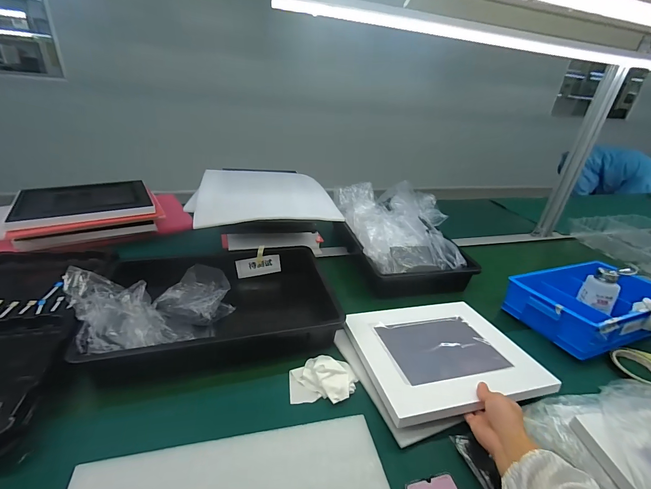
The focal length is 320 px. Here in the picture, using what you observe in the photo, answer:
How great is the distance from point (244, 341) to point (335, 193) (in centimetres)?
59.4

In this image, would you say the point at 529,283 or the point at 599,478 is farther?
the point at 529,283

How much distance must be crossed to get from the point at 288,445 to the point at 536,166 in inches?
47.42

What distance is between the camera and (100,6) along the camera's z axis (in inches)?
74.04

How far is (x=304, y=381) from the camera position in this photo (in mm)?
531

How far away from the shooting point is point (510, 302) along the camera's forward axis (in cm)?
73.2

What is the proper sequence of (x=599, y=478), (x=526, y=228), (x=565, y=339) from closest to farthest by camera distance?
(x=599, y=478) → (x=565, y=339) → (x=526, y=228)

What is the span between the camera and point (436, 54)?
1208 millimetres

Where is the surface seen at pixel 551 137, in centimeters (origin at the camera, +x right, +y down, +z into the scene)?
(76.4, -36.1, 107.6)

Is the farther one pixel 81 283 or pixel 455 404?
pixel 81 283

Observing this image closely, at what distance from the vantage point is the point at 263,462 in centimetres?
41.2

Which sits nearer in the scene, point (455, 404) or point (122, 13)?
point (455, 404)

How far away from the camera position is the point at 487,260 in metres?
1.335

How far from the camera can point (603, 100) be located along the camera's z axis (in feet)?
2.970

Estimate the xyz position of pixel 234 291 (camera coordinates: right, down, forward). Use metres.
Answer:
(-0.222, 0.115, 0.775)

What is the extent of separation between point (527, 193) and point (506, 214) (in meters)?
0.298

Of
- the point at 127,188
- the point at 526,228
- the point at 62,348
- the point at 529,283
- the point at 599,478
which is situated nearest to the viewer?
the point at 599,478

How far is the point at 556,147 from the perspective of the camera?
1065 mm

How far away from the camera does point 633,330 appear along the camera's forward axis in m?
0.638

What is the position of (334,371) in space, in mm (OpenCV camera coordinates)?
(15, 212, 533)

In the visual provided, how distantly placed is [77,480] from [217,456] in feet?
0.511

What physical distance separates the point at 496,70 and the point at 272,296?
111.2 centimetres

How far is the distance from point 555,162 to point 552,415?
0.920m
